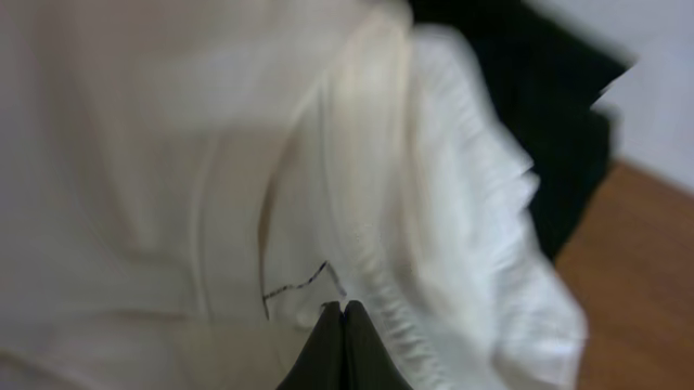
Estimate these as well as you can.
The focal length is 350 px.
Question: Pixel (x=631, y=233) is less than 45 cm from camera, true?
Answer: yep

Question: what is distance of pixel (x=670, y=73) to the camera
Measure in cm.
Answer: 17.3 cm.

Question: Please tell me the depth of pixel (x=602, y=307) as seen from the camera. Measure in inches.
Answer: Maybe 7.3 in.

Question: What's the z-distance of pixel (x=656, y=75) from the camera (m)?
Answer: Close to 0.177 m.

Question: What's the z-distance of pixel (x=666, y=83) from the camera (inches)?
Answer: Close to 7.0 in.

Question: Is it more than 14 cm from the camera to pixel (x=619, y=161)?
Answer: yep

